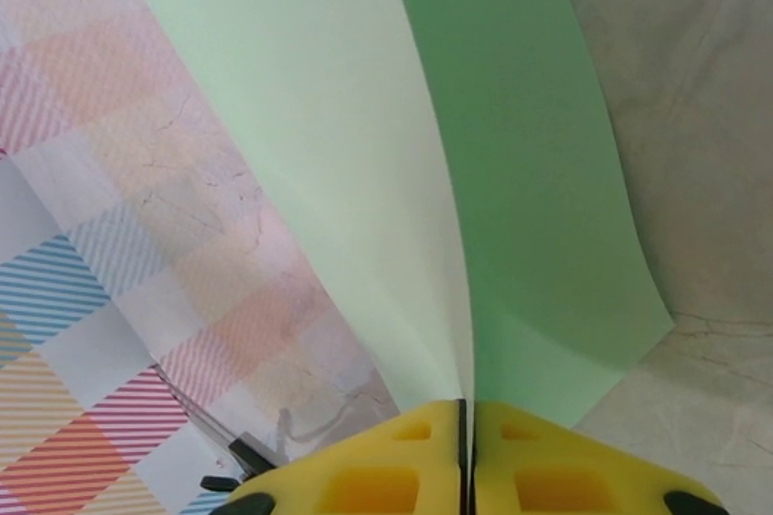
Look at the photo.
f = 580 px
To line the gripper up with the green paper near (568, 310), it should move two centimetres right and two centimetres up.
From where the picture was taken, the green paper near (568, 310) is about nine centimetres away.
